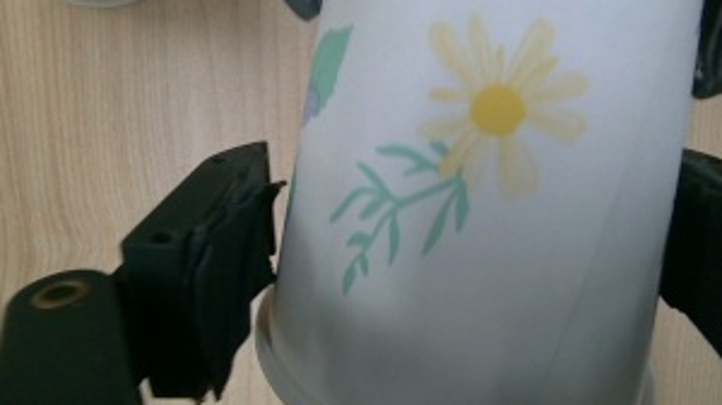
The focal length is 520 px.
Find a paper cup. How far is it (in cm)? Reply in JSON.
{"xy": [458, 309], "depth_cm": 6.0}
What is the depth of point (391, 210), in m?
0.060
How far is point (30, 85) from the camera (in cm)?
19.8
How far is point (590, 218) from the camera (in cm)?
6.1
